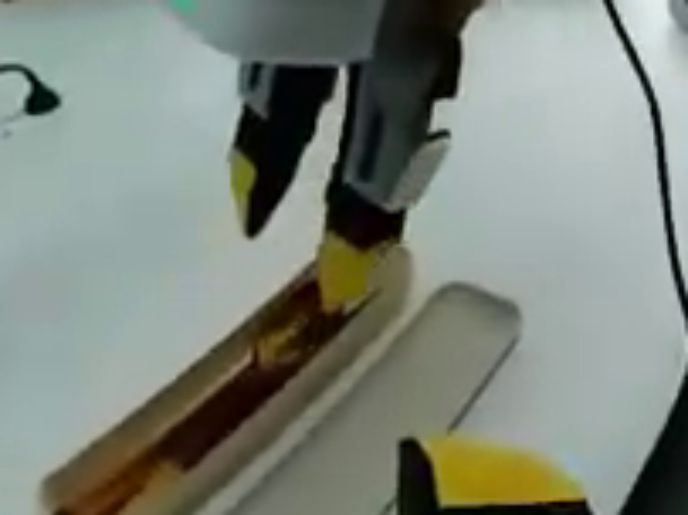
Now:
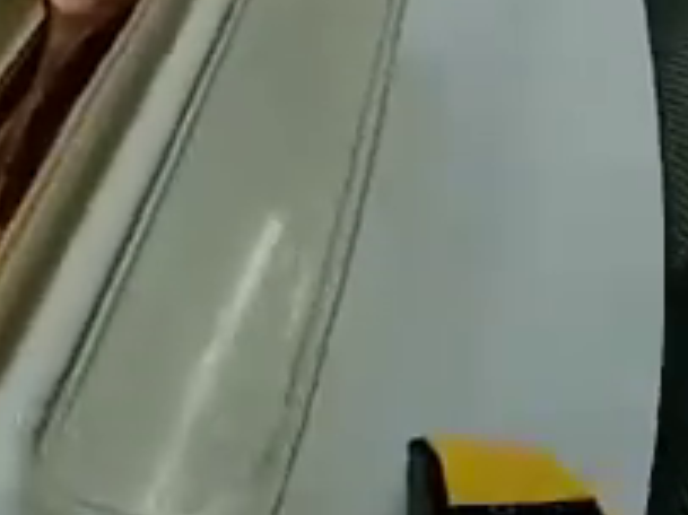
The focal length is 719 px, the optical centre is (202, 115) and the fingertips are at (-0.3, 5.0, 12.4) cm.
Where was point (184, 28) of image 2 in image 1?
[337, 382]
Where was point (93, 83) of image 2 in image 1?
[267, 405]
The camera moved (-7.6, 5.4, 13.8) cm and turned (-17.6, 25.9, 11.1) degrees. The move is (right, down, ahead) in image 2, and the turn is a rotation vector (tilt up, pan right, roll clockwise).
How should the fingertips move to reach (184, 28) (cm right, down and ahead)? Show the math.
Same point in image 1: (337, 382)
Lens distortion: too large to triangulate
Depth ≈ 23.3 cm
Right of the camera = (x − centre x) × depth / focal length = (184 − 202) × 23.3 / 719 = -0.6 cm
Down from the camera = (y − centre y) × depth / focal length = (28 − 115) × 23.3 / 719 = -2.8 cm
From the fingertips = (right, down, depth) − fingertips = (-0.6, -2.8, 23.3) − (-0.3, 5.0, 12.4) = (-0.3, -7.8, 10.9) cm
Is that point where the fingertips would close? no
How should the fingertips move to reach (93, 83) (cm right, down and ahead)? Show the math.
Same point in image 1: (267, 405)
Lens distortion: too large to triangulate
Depth ≈ 19.8 cm
Right of the camera = (x − centre x) × depth / focal length = (93 − 202) × 19.8 / 719 = -3.0 cm
Down from the camera = (y − centre y) × depth / focal length = (83 − 115) × 19.8 / 719 = -0.9 cm
From the fingertips = (right, down, depth) − fingertips = (-3.0, -0.9, 19.8) − (-0.3, 5.0, 12.4) = (-2.7, -5.9, 7.4) cm
Is that point where the fingertips would close? no
